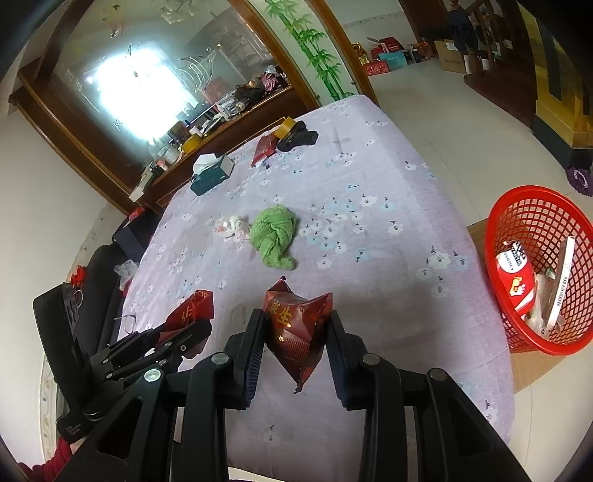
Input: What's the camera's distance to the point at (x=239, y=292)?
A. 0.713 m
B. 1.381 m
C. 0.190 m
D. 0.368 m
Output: D
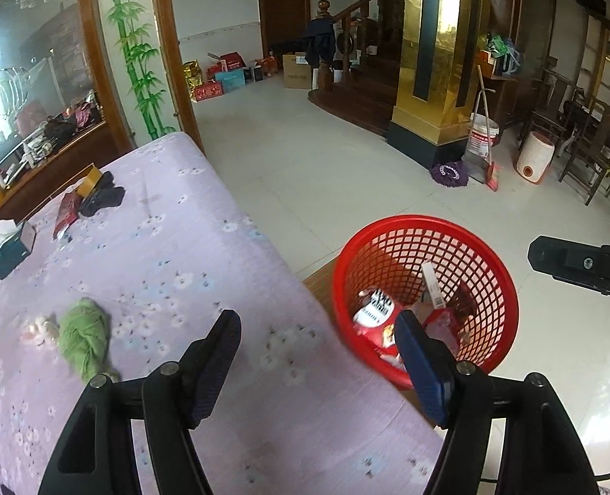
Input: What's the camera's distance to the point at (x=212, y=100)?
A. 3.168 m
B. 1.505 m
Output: A
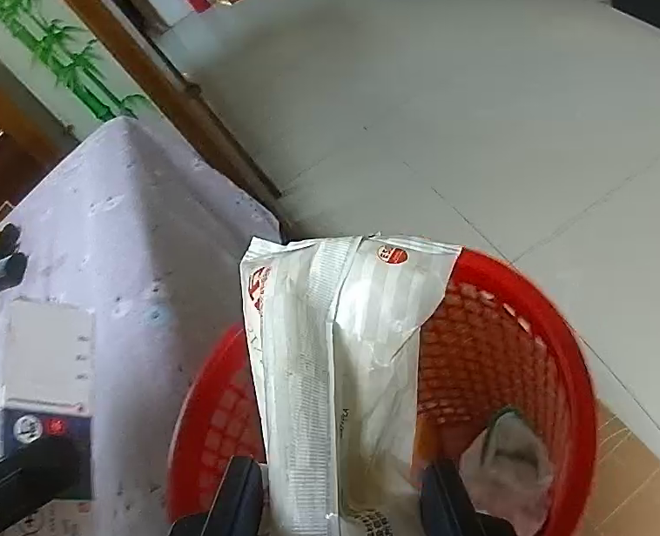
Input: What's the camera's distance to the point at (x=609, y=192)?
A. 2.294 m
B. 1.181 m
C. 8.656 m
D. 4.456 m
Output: B
